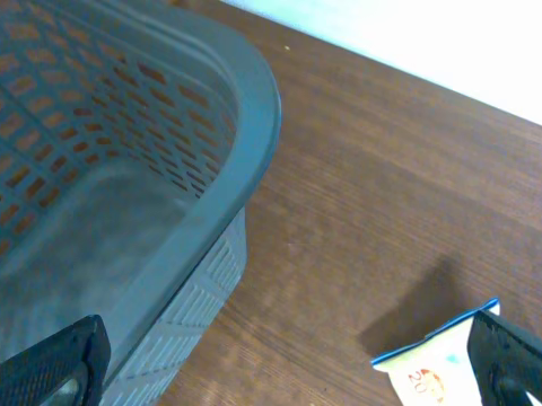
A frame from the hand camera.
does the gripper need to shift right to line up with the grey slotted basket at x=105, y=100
no
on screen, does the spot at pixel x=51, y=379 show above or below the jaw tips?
below
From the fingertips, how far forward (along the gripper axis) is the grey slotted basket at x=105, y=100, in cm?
27.4
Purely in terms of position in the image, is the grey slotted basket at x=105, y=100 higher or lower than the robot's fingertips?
higher
